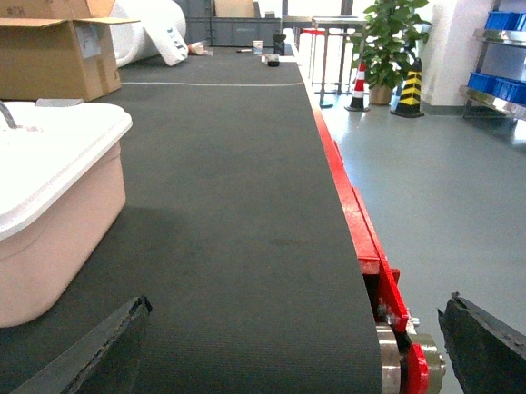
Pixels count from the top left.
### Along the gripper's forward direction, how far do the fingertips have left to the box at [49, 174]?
23.4 cm forward.

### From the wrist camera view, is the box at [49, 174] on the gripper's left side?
Yes

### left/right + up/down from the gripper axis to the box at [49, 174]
20.8 cm left; 5.7 cm down.

